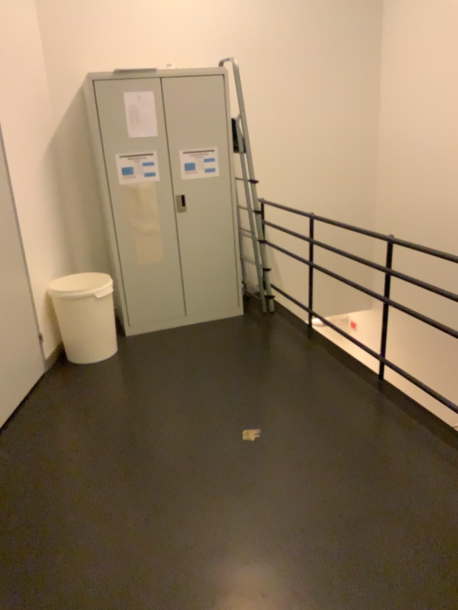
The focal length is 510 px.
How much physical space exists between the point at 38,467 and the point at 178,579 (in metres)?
1.02

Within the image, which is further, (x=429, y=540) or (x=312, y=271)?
(x=312, y=271)

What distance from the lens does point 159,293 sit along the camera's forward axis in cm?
404

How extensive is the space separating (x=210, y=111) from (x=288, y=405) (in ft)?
7.26

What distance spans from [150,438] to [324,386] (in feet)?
3.59

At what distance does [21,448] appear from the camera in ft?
8.74

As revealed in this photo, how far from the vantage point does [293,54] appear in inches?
171

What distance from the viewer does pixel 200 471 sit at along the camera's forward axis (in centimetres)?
239

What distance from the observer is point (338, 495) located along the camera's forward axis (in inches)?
86.0

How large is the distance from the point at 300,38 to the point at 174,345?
2.80m

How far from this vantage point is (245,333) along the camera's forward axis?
3.94m

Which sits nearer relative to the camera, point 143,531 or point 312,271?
point 143,531

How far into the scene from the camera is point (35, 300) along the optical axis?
3.37 metres

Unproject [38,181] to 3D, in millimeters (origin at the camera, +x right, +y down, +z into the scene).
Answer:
(-1337, -826, 3602)

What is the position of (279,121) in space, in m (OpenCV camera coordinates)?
(0.45, -1.55, 4.48)

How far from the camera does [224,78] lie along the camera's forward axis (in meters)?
3.72

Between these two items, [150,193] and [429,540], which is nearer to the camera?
[429,540]

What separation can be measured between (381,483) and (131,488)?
1.11m

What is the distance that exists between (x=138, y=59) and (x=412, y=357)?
133 inches

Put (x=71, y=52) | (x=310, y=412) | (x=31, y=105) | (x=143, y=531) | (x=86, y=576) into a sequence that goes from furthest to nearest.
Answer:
(x=71, y=52) > (x=31, y=105) > (x=310, y=412) > (x=143, y=531) > (x=86, y=576)

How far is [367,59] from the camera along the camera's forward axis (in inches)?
180

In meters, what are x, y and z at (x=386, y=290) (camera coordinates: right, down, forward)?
(0.91, -0.04, 2.93)

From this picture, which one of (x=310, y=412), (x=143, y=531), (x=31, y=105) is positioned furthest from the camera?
(x=31, y=105)
